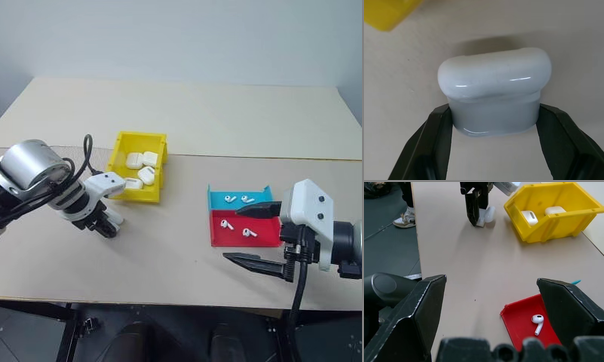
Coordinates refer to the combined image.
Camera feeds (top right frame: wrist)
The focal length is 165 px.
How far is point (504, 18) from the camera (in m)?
0.083
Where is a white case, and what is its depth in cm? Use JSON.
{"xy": [494, 87], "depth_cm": 7.1}
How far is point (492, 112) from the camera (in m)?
0.085
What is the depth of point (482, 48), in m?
0.089
